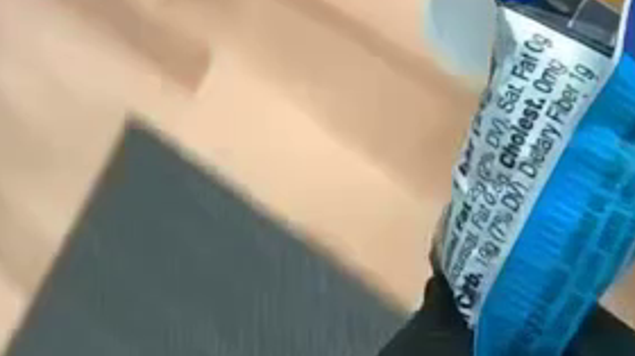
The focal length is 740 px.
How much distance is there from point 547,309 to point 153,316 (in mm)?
340

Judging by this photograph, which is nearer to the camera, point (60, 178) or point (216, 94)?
point (216, 94)

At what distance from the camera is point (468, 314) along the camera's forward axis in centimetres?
8.4

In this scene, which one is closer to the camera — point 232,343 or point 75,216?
point 232,343

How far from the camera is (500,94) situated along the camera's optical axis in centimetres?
8.1

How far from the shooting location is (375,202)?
0.345 m

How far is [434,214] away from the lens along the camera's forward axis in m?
0.330

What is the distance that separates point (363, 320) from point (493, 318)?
261mm

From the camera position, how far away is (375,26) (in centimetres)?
35.7

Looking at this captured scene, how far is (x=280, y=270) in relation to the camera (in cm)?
36.5

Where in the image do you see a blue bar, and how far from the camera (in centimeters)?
(599,125), 7.5 centimeters

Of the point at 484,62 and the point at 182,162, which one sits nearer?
the point at 484,62

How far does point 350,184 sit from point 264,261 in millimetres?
58

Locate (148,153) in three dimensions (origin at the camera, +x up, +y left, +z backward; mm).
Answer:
(13, 87, -414)

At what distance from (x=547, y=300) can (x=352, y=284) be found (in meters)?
0.267

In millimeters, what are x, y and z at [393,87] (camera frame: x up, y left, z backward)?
(43, -37, -348)

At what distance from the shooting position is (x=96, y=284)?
0.420 meters

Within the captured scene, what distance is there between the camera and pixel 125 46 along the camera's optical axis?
432 mm
